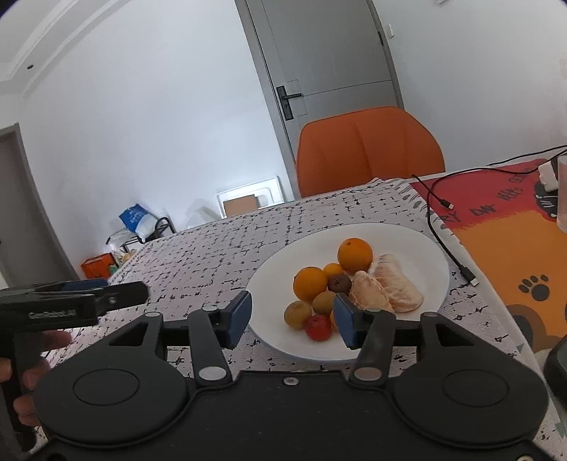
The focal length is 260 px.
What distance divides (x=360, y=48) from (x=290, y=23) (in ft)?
1.582

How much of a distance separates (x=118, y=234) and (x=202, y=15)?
1808 mm

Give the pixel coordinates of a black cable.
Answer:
[433, 231]

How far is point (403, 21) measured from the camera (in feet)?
3.216

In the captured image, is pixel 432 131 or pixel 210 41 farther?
pixel 210 41

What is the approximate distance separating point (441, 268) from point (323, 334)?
0.123m

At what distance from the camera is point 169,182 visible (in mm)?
1834

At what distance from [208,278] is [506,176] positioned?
0.625 meters

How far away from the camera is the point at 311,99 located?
154.0cm

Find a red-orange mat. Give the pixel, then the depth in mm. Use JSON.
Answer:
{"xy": [513, 227], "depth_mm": 281}

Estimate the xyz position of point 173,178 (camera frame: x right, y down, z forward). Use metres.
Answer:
(-0.888, -0.416, 1.823)

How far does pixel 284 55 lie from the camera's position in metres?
1.414

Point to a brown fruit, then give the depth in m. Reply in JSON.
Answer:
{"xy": [339, 282], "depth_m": 0.260}

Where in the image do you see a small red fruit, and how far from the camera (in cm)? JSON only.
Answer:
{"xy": [318, 327], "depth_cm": 21.7}

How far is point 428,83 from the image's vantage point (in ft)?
3.484

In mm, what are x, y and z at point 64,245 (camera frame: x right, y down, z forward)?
(-2472, 128, 2096)

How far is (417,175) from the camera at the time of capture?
2.418 ft

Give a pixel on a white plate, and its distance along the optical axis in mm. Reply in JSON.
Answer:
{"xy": [418, 244], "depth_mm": 262}

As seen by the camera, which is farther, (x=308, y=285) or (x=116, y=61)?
(x=116, y=61)

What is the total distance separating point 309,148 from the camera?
76.2cm

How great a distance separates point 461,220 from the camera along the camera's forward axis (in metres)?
0.341

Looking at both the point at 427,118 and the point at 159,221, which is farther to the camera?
the point at 159,221
